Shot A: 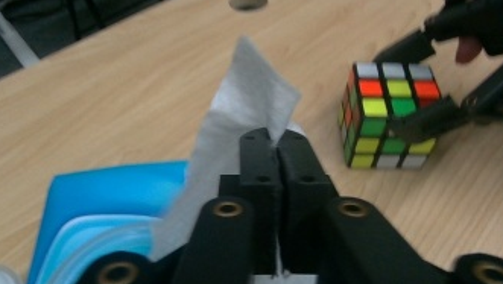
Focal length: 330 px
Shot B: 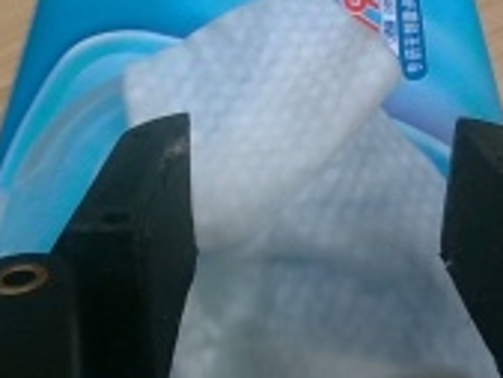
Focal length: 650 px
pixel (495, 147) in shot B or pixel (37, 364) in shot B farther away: pixel (495, 147) in shot B
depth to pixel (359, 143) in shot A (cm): 23
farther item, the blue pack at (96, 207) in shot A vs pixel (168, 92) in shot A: pixel (168, 92) in shot A
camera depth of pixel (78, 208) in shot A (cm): 16
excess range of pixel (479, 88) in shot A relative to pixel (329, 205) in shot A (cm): 11
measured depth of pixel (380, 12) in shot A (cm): 40
